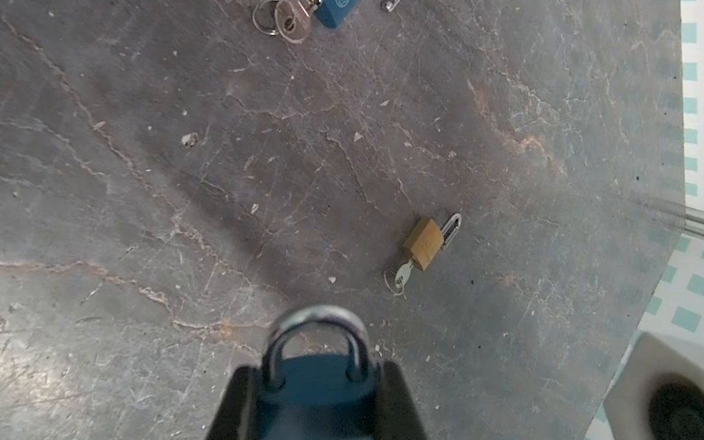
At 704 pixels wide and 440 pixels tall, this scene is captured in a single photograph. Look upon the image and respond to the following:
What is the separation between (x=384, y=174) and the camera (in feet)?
0.870

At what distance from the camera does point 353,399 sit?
0.087 meters

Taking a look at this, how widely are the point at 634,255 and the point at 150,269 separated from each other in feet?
2.108

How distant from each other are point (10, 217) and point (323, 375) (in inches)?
4.85

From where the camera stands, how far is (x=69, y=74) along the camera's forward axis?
0.139 metres

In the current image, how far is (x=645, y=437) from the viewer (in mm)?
139

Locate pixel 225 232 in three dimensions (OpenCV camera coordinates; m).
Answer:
(-0.058, 0.004, 0.204)

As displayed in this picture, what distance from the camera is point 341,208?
9.81 inches

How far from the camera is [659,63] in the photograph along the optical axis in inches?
20.33

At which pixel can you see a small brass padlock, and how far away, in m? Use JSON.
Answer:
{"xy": [424, 242], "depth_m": 0.297}

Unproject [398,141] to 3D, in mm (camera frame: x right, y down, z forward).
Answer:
(26, -44, 264)

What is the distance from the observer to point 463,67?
284 millimetres

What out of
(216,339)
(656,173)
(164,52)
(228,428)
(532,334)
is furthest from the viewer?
(656,173)

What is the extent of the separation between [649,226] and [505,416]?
349 mm

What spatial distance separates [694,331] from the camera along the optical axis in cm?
77.5

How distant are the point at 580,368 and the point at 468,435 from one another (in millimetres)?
247

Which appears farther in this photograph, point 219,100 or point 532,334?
point 532,334

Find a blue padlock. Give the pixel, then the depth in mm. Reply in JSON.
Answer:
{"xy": [314, 418], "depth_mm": 85}

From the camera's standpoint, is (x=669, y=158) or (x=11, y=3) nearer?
(x=11, y=3)
